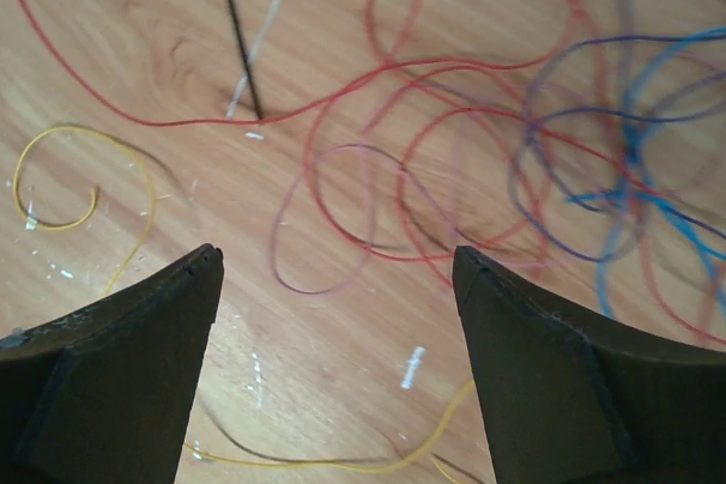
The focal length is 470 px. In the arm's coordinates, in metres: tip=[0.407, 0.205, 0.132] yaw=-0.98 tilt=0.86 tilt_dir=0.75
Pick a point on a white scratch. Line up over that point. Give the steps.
White scratch: at (266, 20)
Going straight down, the gripper lands at: (363, 225)
Error right in the image ≈ -0.054 m
Error up in the image ≈ 0.115 m
Image right, in the arm's axes = (cos(yaw), sin(yaw)) = (cos(-0.98), sin(-0.98)) = (0.557, -0.830)
Image up, in the arm's axes = (-sin(yaw), cos(yaw)) = (0.830, 0.557)
Move = error right × image right + error up × image up = -0.054 × (0.557, -0.830) + 0.115 × (0.830, 0.557) = (0.065, 0.109) m
New position = tip + move = (0.407, 0.205) + (0.065, 0.109) = (0.472, 0.314) m
Length of the move = √(0.065² + 0.109²) = 0.127 m
Lined up already (within 0.02 m)? 0.127 ≥ 0.02, so no
